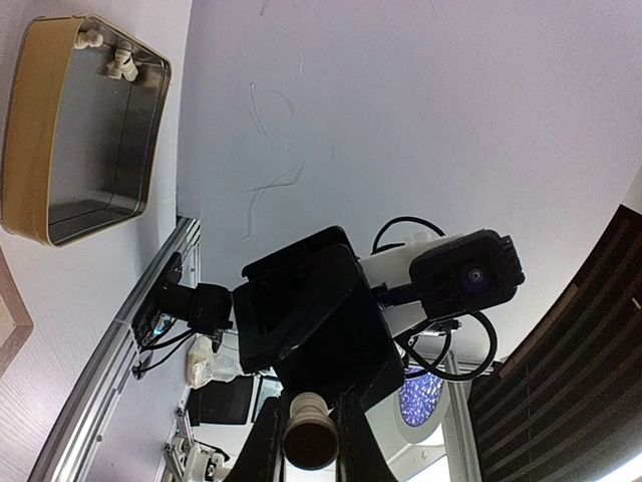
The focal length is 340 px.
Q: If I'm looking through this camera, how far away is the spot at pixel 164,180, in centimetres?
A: ~53.6 cm
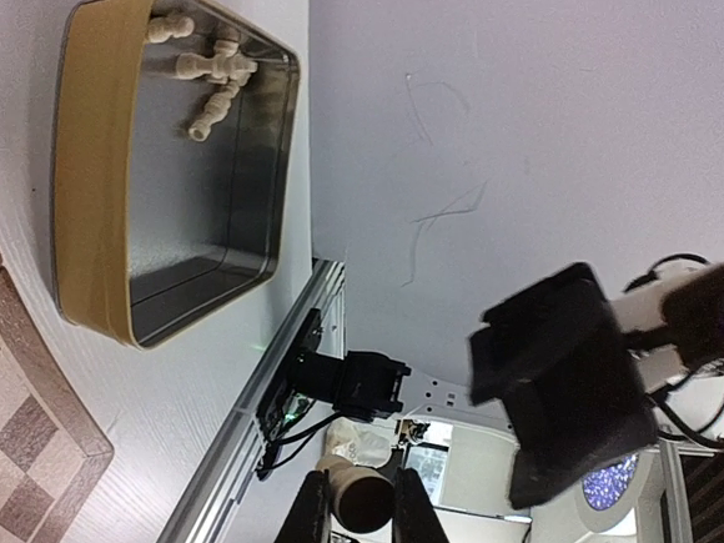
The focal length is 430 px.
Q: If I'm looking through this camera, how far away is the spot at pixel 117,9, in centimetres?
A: ~14.2 cm
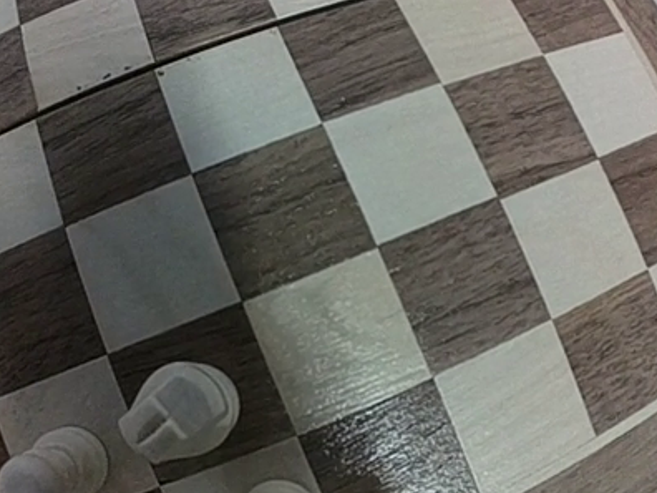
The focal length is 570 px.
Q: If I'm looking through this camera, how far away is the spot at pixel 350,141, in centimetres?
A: ~12.4 cm
